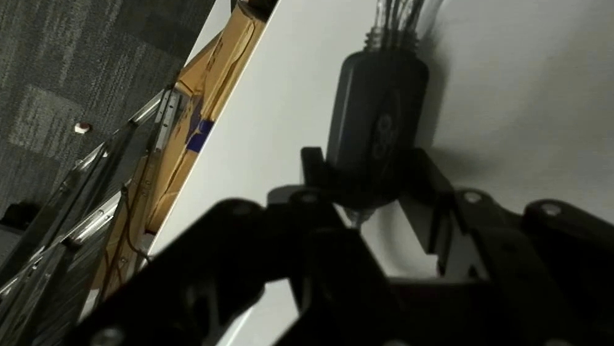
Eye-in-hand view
The range from the camera to the spot at pixel <11, 237> is 1585 mm.
Given the spot at pixel <71, 82> and the spot at pixel <522, 250>, the farther one from the lens is the spot at pixel <71, 82>.
Between the spot at pixel <594, 219> and the spot at pixel <300, 121>, the greater distance from the camera belongs to the spot at pixel <300, 121>.
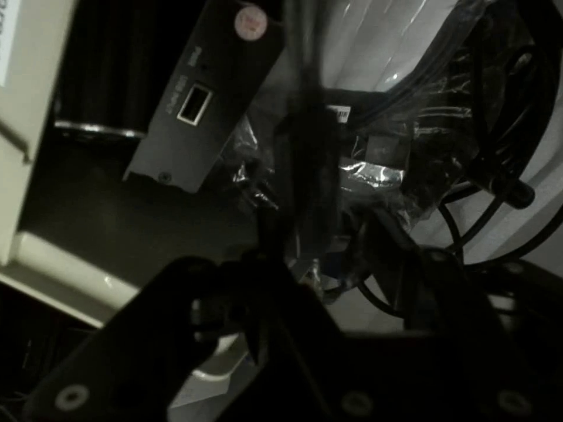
The range from the camera to the spot at pixel <414, 294> is 130 mm.
Given the spot at pixel <370, 253> and the spot at pixel <219, 183>, the farther one from the lens is the spot at pixel <219, 183>.
Between the spot at pixel <89, 220> and the spot at pixel <81, 53>, the greater distance from the camera belongs to the spot at pixel <89, 220>.
